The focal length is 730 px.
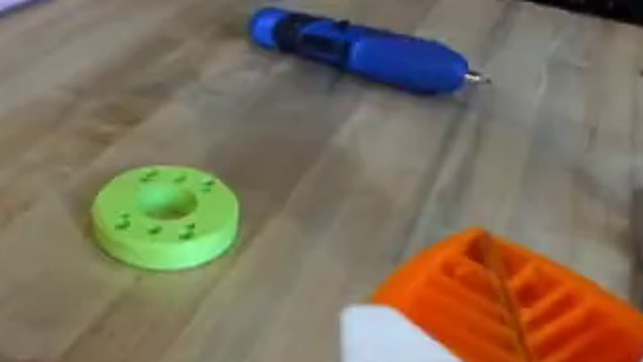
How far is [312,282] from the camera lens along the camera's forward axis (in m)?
0.432

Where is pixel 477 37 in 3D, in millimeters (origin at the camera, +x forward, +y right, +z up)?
(803, 167, 154)

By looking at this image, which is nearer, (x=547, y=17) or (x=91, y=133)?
(x=91, y=133)

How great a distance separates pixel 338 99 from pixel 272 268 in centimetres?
23.7

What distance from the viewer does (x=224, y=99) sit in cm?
61.3

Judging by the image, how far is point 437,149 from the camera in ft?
1.928

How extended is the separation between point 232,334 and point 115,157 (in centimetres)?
19.2

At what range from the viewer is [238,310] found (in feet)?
1.327

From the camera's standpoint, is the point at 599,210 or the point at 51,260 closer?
the point at 51,260

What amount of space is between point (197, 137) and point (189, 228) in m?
0.139

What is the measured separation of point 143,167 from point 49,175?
0.063 meters

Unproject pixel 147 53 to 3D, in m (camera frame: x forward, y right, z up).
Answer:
(0.671, -0.159, 0.116)

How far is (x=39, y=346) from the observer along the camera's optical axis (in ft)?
1.198

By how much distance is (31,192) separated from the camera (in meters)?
0.473

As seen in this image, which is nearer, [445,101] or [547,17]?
[445,101]

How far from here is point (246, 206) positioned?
490mm

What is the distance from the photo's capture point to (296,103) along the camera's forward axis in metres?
0.625

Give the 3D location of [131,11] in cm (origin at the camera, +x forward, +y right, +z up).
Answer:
(75.2, -19.4, 17.2)

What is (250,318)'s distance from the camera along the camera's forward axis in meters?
0.401

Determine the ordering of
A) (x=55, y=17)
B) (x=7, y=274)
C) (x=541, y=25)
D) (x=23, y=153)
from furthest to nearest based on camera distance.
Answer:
(x=541, y=25) > (x=55, y=17) > (x=23, y=153) > (x=7, y=274)

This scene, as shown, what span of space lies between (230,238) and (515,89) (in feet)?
1.220

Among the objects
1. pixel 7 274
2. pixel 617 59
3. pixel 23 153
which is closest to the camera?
pixel 7 274

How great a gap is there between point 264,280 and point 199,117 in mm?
201
